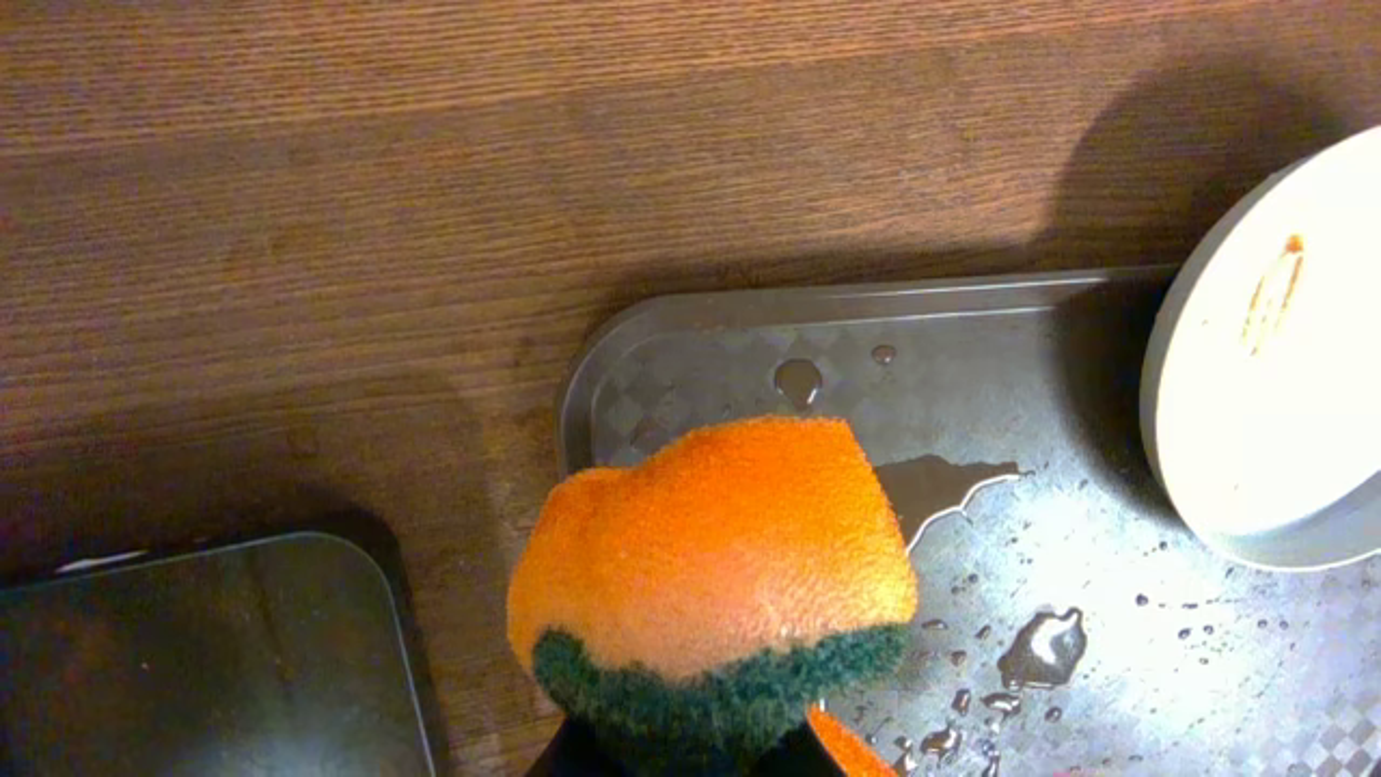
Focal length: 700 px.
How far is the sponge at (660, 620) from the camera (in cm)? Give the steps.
True size ≈ 4.2 cm
Edges: (529, 669), (898, 534)
Size in the image = sqrt((898 - 529)^2 + (669 - 534)^2) = 393 px
Distance = focal length * true size / size in the image = 700 * 4.2 / 393 = 7.5 cm
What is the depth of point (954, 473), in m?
0.299
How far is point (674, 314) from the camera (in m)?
0.267
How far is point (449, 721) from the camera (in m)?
0.283
